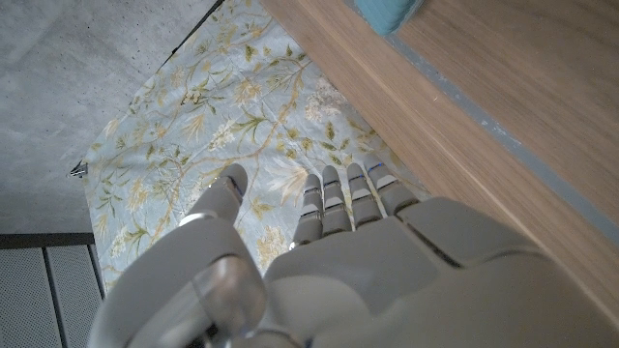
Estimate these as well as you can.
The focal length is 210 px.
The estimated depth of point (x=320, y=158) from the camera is 50.6 cm.
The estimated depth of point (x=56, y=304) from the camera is 96.1 cm.
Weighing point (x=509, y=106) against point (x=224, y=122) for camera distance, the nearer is point (x=509, y=106).
